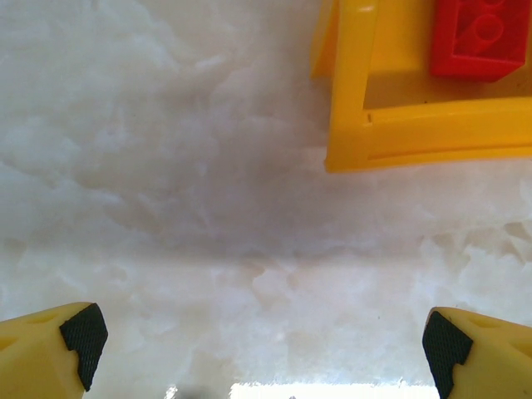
Needed: the hand-frame displacement taking the fingertips to the red lego located at (482, 37).
Answer:
96 mm to the right, then 74 mm up, then 90 mm forward
